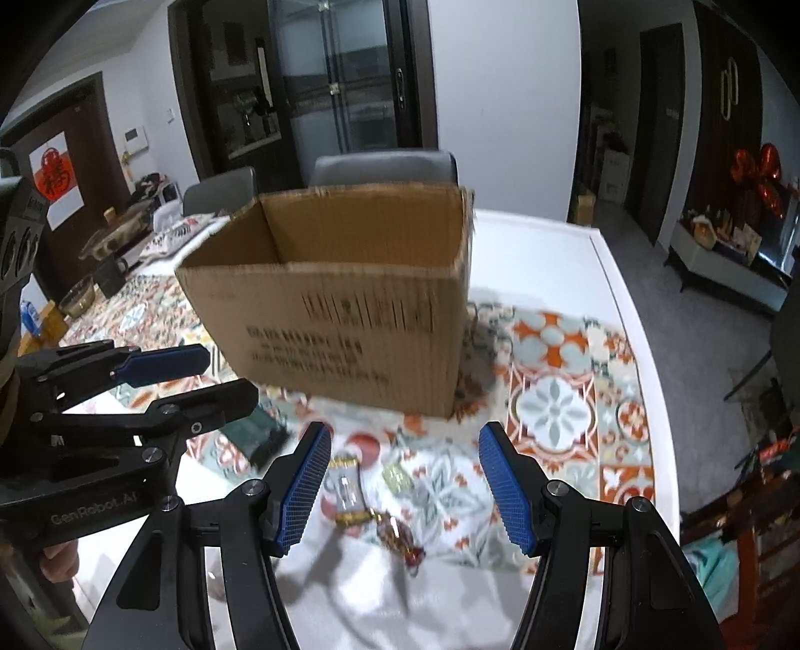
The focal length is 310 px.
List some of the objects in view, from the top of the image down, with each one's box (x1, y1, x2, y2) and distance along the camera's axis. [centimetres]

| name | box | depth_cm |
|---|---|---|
| gray chair | [309, 149, 458, 186] | 58.7 |
| cardboard box | [598, 150, 630, 204] | 234.2 |
| gray chair | [182, 166, 258, 216] | 78.7 |
| cardboard box | [569, 182, 596, 226] | 109.7 |
| cardboard box | [176, 184, 472, 417] | 17.2 |
| wrapped candy | [328, 455, 372, 527] | 23.4 |
| wrapped candy | [372, 511, 425, 574] | 19.8 |

